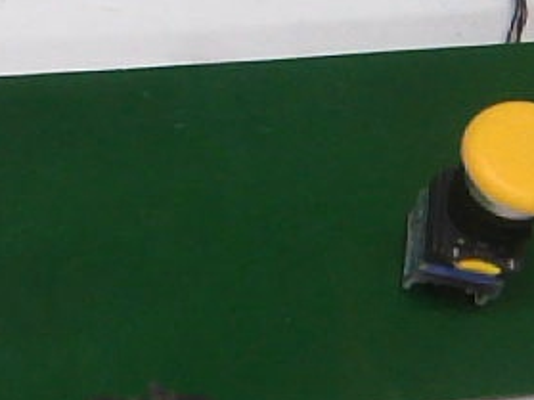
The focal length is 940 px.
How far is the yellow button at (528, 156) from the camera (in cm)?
29.6
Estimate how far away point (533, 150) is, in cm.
27.5
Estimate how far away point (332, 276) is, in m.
0.33
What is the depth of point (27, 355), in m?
0.31
